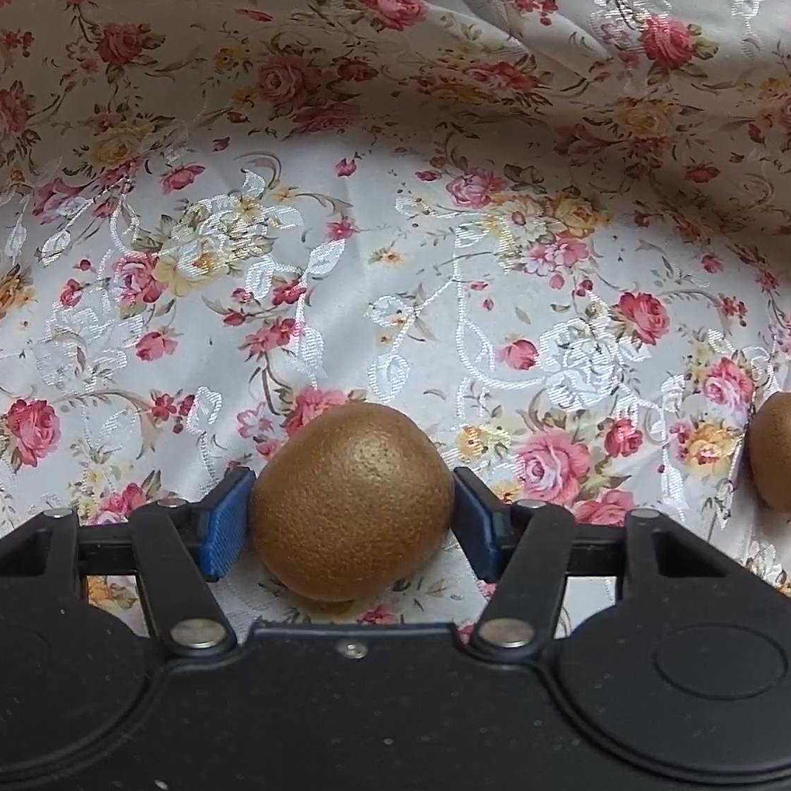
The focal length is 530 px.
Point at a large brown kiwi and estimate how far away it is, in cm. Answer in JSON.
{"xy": [351, 505], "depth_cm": 12.6}
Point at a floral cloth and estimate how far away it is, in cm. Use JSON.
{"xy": [145, 186], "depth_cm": 20.3}
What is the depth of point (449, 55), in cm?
17.3
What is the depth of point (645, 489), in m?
0.171
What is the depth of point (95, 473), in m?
0.161
